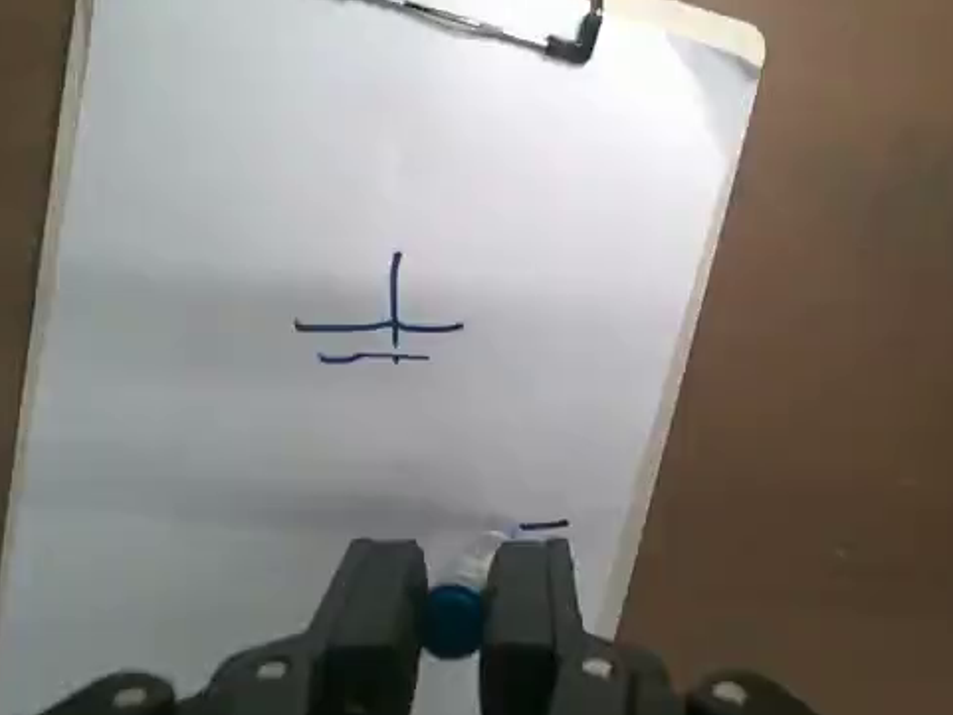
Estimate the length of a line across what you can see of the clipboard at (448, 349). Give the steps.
True size: about 22.1 cm
Endpoints: (39, 291), (678, 382)
Apparent size = sqrt((678 - 39)^2 + (382 - 291)^2) = 645 px
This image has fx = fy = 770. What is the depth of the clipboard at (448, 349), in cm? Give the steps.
Distance from the camera = focal length * true size / apparent size = 770 * 22.1 / 645 = 26.4 cm
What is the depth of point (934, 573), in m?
0.328
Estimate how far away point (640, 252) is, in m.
0.276
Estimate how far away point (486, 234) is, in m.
0.264
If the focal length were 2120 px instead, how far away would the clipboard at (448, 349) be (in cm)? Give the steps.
Distance from the camera = focal length * true size / apparent size = 2120 * 22.1 / 645 = 72.6 cm
